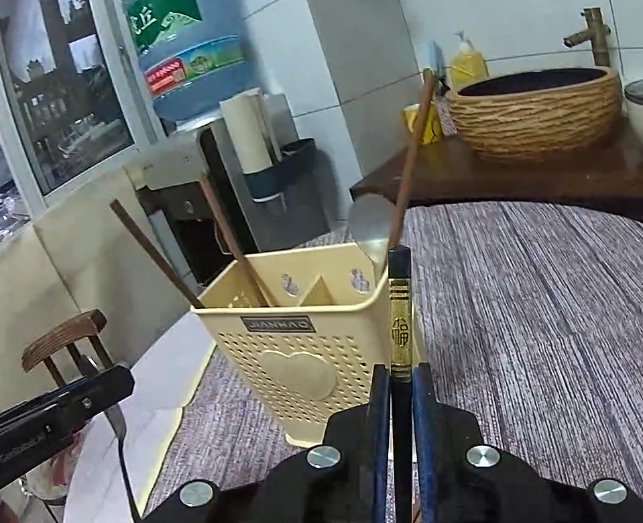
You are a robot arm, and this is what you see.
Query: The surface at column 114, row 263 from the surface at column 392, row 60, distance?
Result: ~36.4 inches
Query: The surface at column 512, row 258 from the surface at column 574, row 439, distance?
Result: ~10.4 inches
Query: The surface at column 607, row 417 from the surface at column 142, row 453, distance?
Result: ~17.7 inches
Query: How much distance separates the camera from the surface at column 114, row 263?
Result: ~39.8 inches
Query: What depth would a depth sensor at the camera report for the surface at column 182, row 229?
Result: ~42.7 inches
